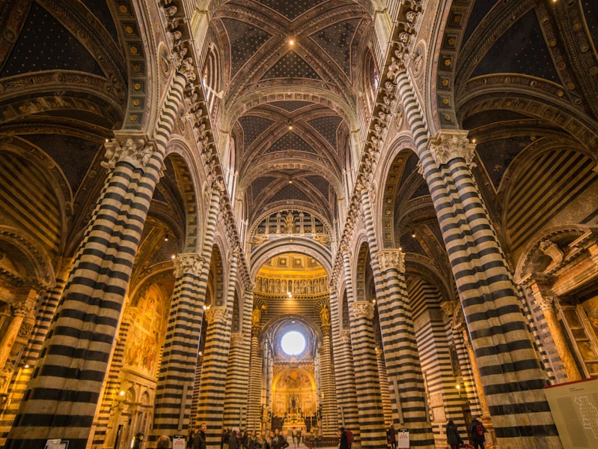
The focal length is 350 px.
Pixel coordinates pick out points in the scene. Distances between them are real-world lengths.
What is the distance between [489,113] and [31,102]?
13724mm

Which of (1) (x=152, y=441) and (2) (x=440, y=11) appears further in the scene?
(1) (x=152, y=441)

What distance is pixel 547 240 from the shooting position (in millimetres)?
11640

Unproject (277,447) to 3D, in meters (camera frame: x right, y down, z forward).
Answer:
(-0.58, 5.88, 9.15)

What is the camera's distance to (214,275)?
17042mm

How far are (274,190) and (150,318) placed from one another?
12.3m

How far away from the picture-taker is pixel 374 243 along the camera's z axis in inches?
511

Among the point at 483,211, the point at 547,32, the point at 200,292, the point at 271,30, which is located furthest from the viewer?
the point at 271,30

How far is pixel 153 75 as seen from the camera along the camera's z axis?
28.2ft

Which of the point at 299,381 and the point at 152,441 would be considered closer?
the point at 152,441

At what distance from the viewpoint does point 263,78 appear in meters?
18.1

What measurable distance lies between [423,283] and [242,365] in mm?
12232

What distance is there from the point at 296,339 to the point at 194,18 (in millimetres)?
38352

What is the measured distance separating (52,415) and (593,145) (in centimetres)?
1390

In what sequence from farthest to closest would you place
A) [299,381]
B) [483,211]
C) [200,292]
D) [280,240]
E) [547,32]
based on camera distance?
[299,381] → [280,240] → [200,292] → [547,32] → [483,211]

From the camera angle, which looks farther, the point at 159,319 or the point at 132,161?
the point at 159,319

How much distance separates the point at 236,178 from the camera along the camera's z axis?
21.2 metres

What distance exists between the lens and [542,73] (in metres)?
9.79

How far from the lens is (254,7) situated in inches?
608

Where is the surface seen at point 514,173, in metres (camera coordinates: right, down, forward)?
(8.00, -1.89, 13.09)

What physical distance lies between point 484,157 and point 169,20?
37.8 ft

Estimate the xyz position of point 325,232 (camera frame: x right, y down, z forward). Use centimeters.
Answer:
(203, 64, 2721)

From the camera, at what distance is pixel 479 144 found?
12.6 meters
